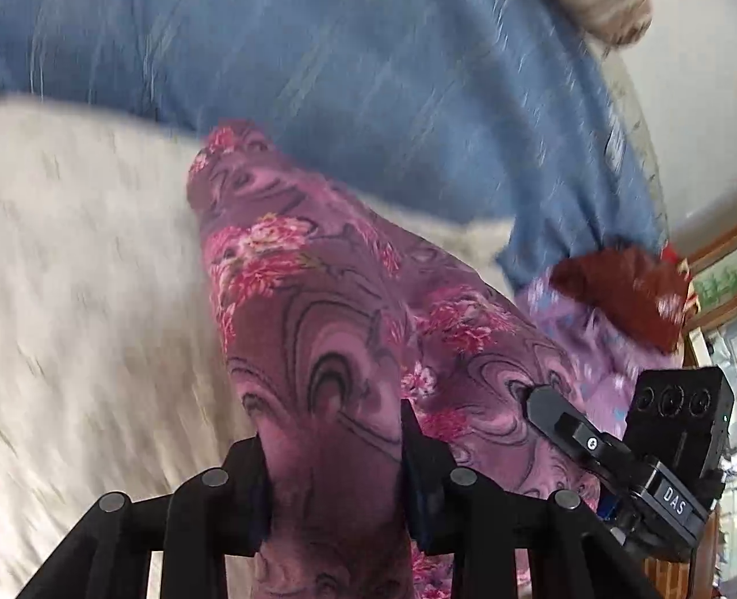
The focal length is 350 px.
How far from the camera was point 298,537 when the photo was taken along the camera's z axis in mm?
81

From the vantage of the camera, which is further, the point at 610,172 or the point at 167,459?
the point at 610,172

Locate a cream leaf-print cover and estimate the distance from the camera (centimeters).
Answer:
[39, 286], 14.4 centimeters

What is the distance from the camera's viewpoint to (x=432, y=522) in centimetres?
6.9

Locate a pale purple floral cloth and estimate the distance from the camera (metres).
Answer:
(575, 321), 0.608 metres

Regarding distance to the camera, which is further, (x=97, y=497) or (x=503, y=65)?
(x=503, y=65)

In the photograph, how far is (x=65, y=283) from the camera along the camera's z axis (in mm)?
159

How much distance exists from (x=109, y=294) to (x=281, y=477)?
0.175m

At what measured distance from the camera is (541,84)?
1.172 feet

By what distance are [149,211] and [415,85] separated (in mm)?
302

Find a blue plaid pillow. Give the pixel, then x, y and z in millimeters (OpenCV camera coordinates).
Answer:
(298,45), at (-62, -250, 277)

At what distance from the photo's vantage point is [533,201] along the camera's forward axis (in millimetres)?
488

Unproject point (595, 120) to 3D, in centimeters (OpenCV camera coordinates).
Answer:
(37.5, -29.6, 43.7)

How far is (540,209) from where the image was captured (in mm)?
500

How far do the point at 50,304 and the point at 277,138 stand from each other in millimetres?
276

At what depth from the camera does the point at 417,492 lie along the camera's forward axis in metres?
0.077

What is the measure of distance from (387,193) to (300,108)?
0.157 metres

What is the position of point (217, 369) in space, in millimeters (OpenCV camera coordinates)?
(-96, 44, 207)

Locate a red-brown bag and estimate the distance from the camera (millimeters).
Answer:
[621, 293], 574 millimeters

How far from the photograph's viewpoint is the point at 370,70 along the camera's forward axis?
319 millimetres

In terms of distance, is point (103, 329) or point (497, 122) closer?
point (103, 329)
